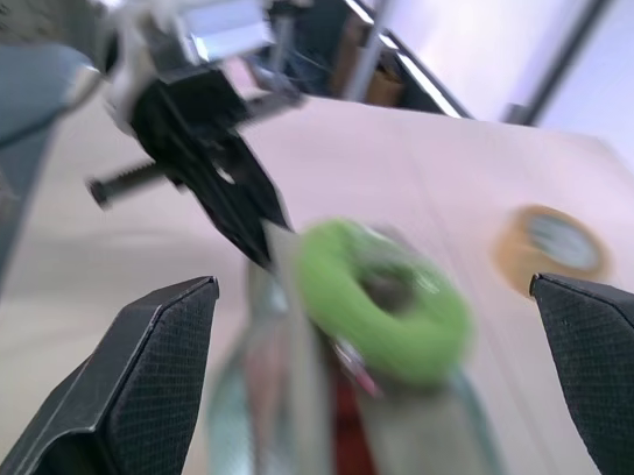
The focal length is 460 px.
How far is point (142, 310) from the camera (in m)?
0.08
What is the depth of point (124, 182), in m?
0.21
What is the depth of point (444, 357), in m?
0.16
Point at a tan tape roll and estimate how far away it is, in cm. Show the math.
Position in the image: (542, 241)
Opposite edges: (495, 259), (595, 235)
Span in the image = √((595 − 495)² + (259 − 235)²) = 103 px
Actual span ≈ 11.0 cm
Distance = focal length × actual span ÷ span in the image = 460 × 11.0 ÷ 103 = 49.1 cm
